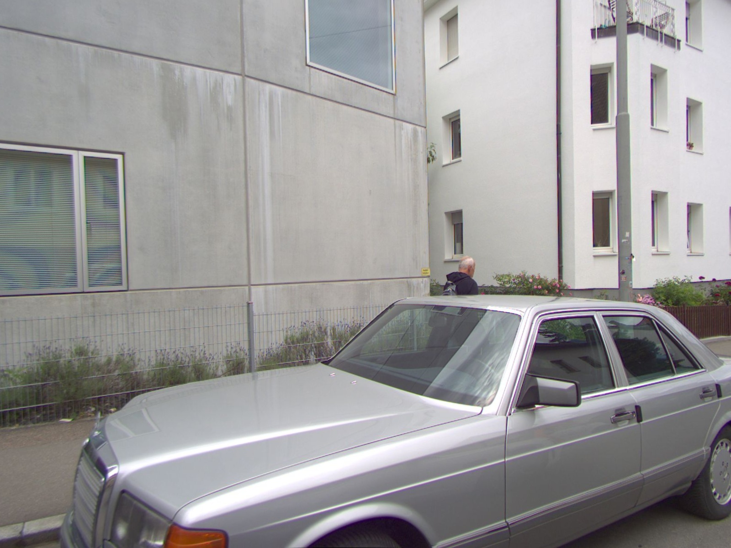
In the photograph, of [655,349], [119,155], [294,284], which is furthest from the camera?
[294,284]

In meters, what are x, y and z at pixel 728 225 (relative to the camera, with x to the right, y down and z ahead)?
(13.20, -1.70, 16.97)

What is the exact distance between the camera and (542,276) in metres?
12.3

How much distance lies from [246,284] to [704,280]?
517 inches

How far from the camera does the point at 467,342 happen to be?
11.8 feet

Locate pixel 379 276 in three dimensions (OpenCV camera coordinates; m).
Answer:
(0.25, 0.05, 8.34)

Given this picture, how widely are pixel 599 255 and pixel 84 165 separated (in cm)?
1164

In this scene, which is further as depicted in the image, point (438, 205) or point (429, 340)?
point (438, 205)

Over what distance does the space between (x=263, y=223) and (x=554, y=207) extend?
842cm

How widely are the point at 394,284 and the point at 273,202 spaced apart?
2942 millimetres

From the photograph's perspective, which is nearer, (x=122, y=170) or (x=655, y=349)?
(x=655, y=349)

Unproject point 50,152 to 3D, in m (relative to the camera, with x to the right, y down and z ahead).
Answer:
(-3.76, -1.39, 5.21)

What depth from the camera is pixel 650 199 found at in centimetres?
1285

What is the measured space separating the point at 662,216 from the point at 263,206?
11.4 m

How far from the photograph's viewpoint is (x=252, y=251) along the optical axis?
6503mm

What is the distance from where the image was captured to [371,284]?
26.8 feet

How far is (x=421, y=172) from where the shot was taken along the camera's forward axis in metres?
9.15

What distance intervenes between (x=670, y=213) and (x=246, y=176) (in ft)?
44.6

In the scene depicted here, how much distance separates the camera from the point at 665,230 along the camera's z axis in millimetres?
12743

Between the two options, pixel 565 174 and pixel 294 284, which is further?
pixel 565 174

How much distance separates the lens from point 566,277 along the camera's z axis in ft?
38.6

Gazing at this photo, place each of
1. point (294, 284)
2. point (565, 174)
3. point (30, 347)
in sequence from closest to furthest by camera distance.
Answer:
point (30, 347), point (294, 284), point (565, 174)

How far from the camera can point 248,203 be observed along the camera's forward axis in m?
6.47
